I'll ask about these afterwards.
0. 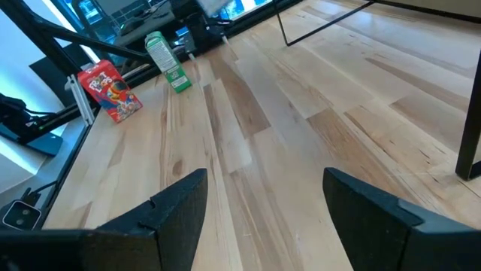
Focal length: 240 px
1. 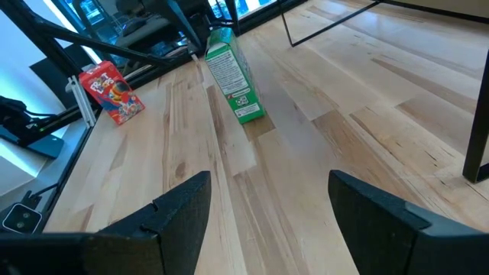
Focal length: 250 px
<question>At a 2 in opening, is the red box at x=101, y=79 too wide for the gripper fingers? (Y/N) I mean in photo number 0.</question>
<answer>Y.</answer>
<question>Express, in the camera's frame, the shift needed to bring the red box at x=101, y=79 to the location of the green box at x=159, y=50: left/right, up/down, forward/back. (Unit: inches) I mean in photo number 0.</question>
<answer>5.3 right, then 2.2 up, then 0.8 back</answer>
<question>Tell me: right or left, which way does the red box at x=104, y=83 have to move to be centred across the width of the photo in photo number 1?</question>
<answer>right</answer>
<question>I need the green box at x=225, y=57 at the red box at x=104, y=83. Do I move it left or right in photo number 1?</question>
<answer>left</answer>
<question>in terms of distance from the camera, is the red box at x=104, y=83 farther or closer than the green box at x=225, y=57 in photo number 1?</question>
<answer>farther</answer>
